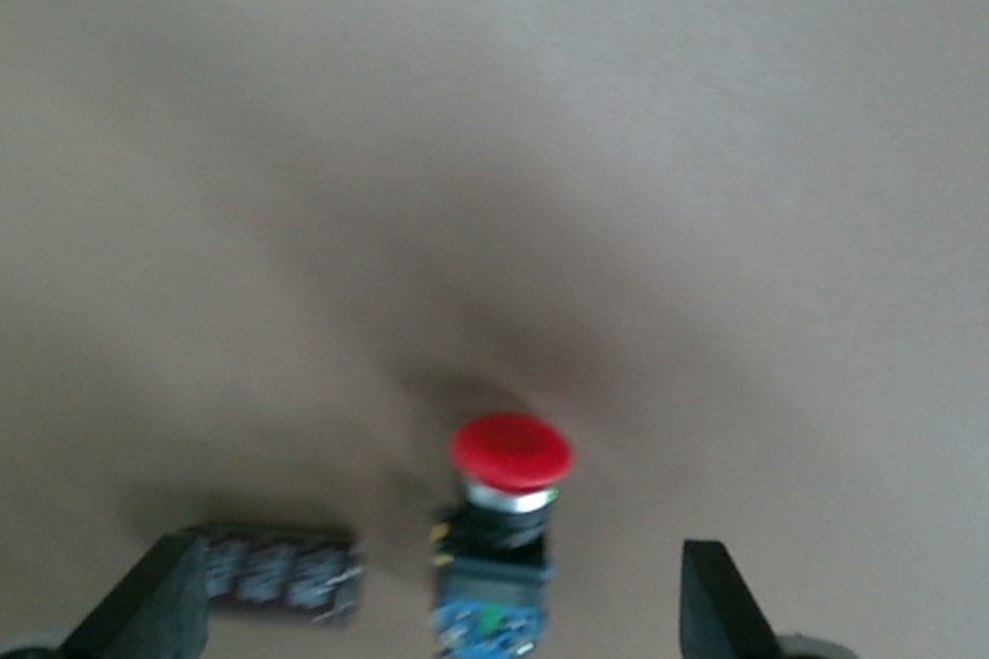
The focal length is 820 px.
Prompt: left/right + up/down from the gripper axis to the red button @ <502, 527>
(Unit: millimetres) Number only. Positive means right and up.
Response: (11, -35)

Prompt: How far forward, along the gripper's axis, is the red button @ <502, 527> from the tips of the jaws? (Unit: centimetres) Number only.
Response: 9.2

